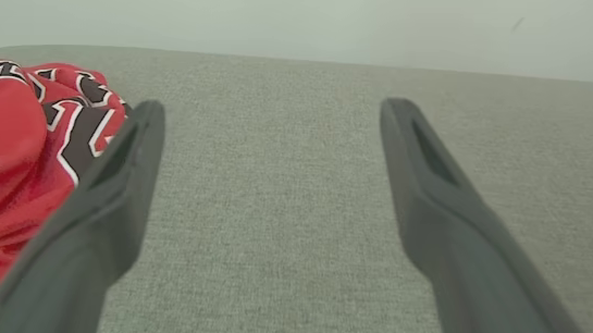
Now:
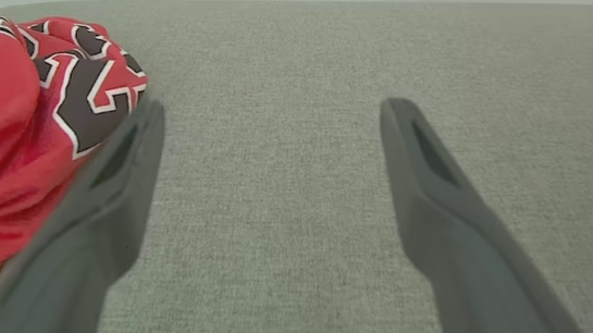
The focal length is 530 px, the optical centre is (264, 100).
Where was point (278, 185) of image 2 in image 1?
[253, 231]
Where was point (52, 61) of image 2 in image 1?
[59, 107]
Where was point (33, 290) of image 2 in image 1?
on the gripper
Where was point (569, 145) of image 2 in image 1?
[514, 208]
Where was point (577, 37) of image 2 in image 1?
[531, 110]
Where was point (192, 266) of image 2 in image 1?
[173, 299]
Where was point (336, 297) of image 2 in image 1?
out of view
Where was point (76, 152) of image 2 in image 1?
[76, 191]
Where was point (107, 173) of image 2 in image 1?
on the gripper
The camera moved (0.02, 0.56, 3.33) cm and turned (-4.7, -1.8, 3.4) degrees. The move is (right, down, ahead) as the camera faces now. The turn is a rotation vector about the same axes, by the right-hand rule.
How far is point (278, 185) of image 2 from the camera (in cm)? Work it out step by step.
Match in image 1: (253, 231)
Lens distortion: small
With the camera's turn undone = (253, 231) rotated by (4.7, 1.8, -3.4) degrees = (276, 186)
Parallax in x = 276 - 278 = -2 px, too small to triangulate
Depth by eye: about 24.1 cm
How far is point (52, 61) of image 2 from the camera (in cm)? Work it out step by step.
Match in image 1: (59, 107)
Lens distortion: small
With the camera's turn undone = (59, 107) rotated by (4.7, 1.8, -3.4) degrees = (77, 75)
Parallax in x = 77 - 52 = 25 px
Pixels from centre = 77 - 264 = -187 px
Depth = (focal length * move right - pixels from centre * move ahead) / parallax = (530 * 0.02 - (-187) * 3.33) / 25 = (10.6 - (-622.71)) / 25 = 633.31 / 25 = 25.3 cm
